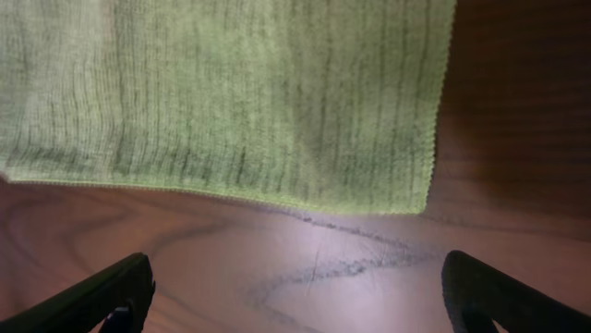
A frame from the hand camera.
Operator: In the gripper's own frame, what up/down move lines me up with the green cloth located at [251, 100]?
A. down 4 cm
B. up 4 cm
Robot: B.
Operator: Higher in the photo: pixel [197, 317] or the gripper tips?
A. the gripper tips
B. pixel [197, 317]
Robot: A.
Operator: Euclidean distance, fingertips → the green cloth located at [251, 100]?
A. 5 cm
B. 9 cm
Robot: B.
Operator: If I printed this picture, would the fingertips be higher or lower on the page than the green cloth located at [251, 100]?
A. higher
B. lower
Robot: B.
